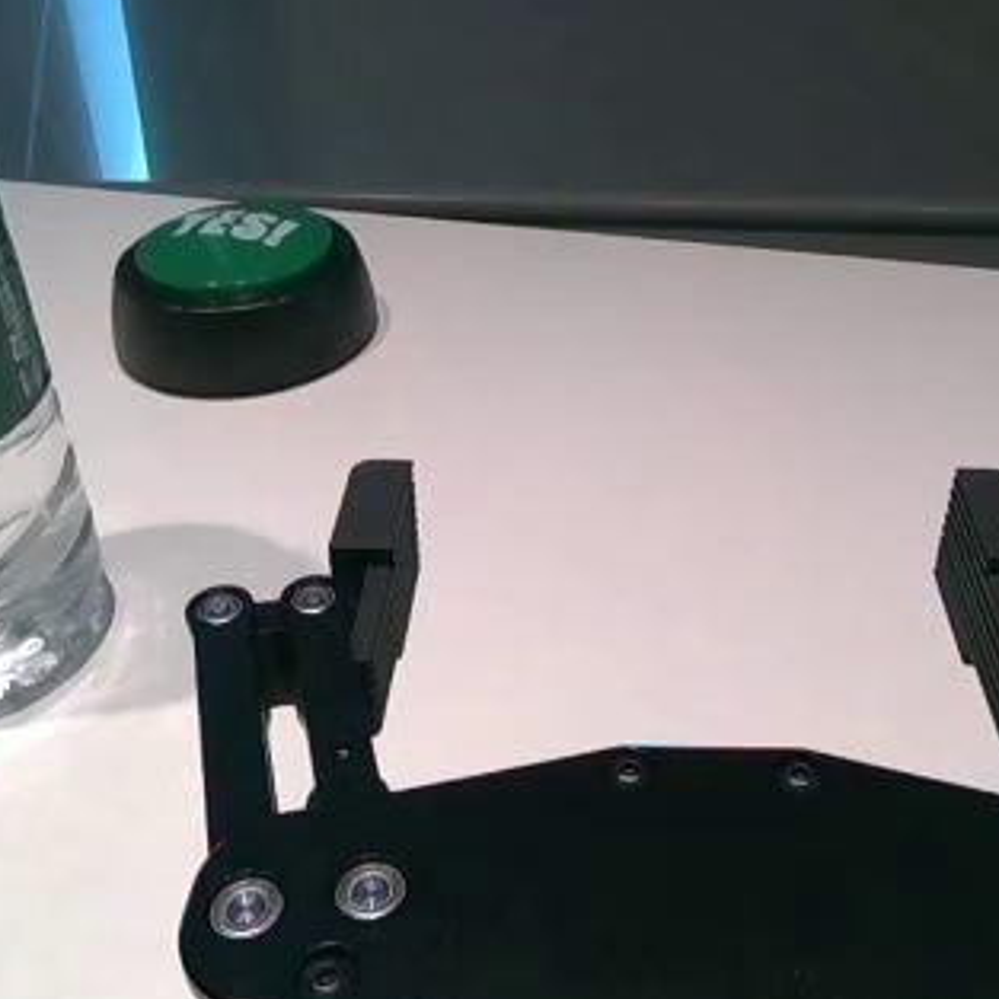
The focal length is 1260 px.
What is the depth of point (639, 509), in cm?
34.8
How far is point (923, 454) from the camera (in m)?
0.369
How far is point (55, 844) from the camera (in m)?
0.252
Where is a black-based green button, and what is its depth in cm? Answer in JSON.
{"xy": [240, 298], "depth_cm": 38.5}
